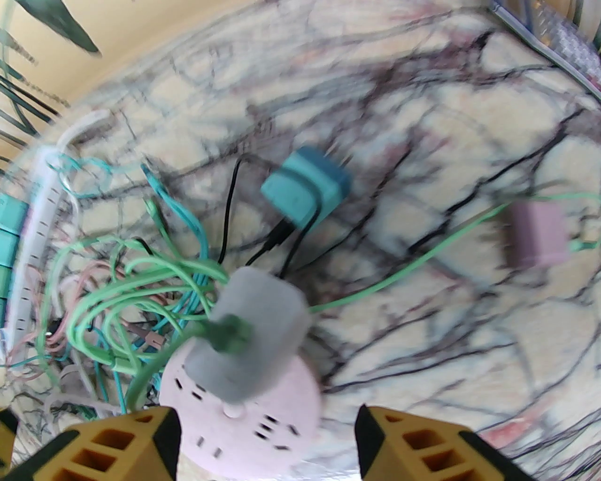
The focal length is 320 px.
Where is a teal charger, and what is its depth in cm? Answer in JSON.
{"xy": [291, 196], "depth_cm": 19.1}
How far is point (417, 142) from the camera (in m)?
0.200
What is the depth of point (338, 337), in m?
0.187
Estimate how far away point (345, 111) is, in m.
0.225
